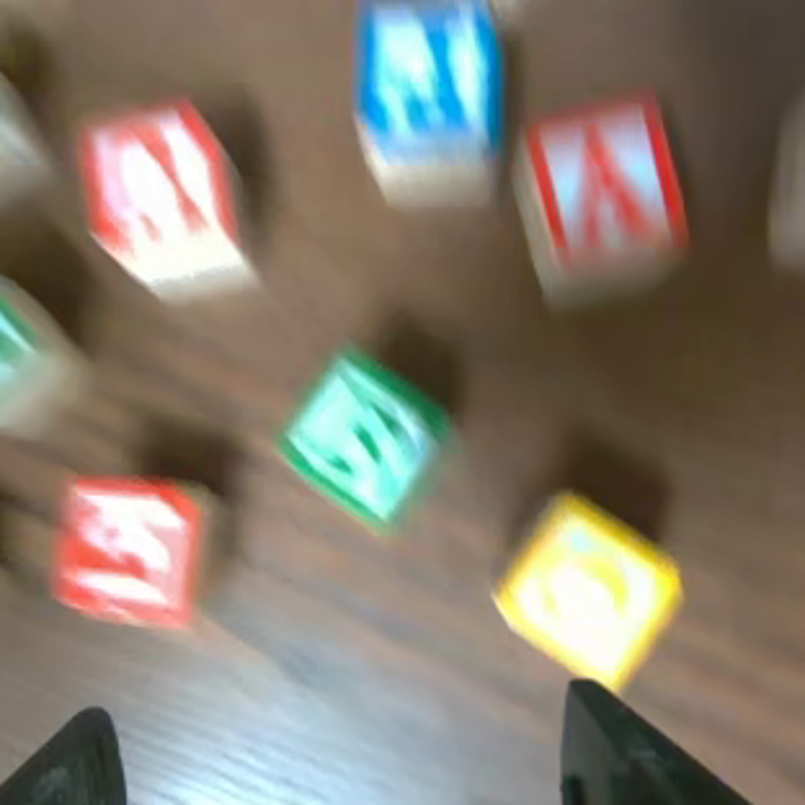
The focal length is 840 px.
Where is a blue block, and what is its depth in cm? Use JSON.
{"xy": [432, 55], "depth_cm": 19.2}
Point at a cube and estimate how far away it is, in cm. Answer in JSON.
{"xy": [592, 584], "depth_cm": 18.0}
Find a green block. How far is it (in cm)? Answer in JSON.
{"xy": [367, 429], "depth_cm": 18.9}
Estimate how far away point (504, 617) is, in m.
0.211
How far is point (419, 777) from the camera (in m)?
0.212
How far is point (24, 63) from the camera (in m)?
0.242
